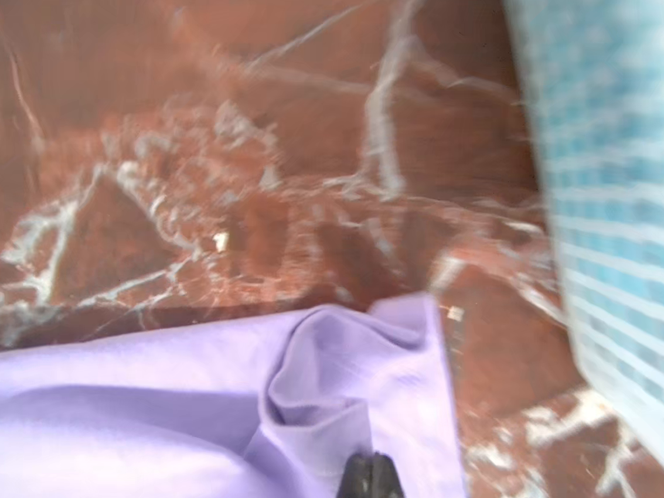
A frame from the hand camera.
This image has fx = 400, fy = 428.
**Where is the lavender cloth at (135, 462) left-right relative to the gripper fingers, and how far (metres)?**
0.081 metres to the left

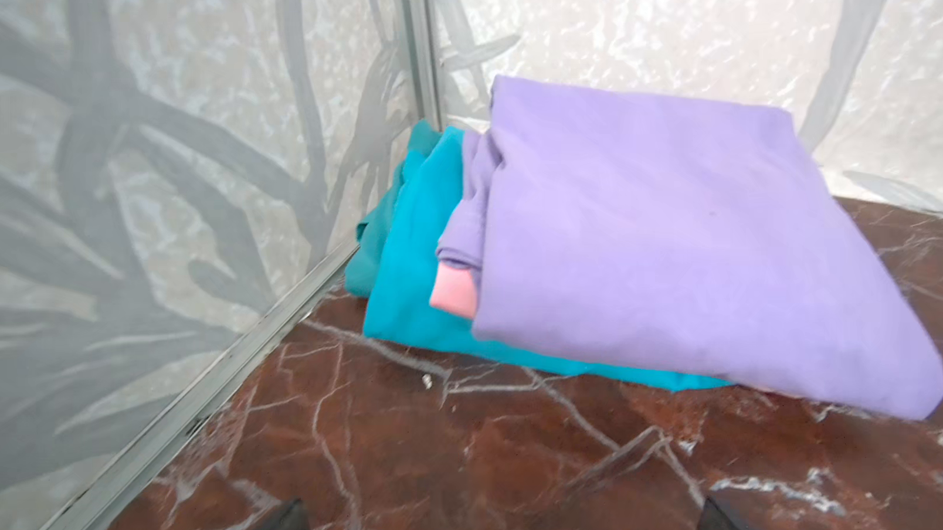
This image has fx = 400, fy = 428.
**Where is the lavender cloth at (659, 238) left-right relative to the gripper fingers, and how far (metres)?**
0.076 metres to the right

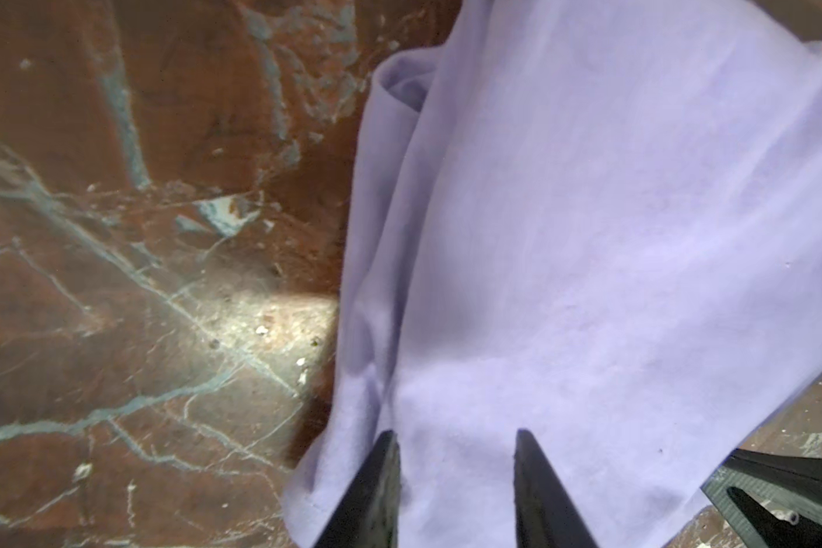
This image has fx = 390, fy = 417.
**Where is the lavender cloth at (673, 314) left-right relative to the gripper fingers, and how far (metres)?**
0.077 metres to the right

